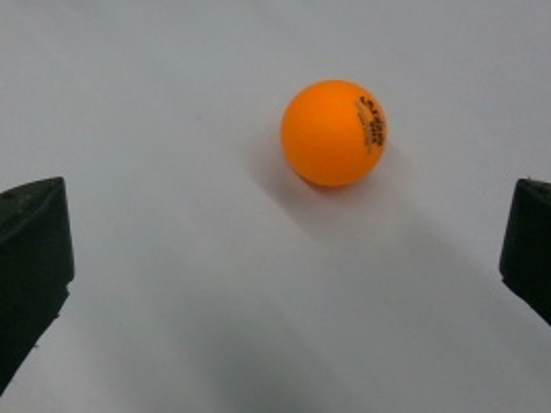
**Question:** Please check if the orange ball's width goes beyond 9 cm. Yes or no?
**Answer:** no

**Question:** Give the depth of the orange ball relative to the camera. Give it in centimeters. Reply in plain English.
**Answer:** It's about 15.3 cm away.

